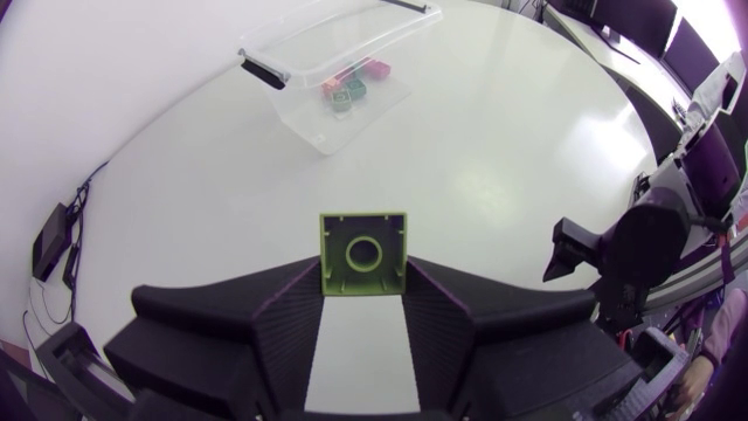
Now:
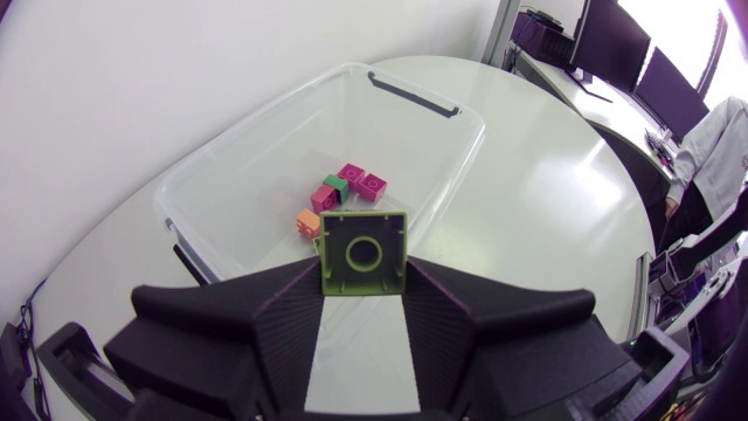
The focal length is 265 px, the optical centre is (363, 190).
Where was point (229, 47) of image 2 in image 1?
out of view
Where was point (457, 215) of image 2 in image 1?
[445, 94]
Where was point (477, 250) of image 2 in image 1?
[458, 117]
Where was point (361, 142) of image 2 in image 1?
[373, 39]
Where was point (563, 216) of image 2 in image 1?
[550, 117]
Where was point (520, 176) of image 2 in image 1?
[511, 81]
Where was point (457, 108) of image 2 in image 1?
[426, 5]
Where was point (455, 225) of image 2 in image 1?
[442, 99]
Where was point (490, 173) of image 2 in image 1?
[482, 75]
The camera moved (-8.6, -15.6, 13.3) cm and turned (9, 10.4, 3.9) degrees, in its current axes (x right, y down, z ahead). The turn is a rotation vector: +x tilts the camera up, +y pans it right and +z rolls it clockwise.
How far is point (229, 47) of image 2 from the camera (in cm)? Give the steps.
Same point in image 1: out of view, so can't triangulate
Estimated depth ≈ 38.0 cm
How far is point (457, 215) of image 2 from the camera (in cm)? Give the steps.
Same point in image 1: (445, 94)
Lens distortion: too large to triangulate
Estimated depth ≈ 39.2 cm
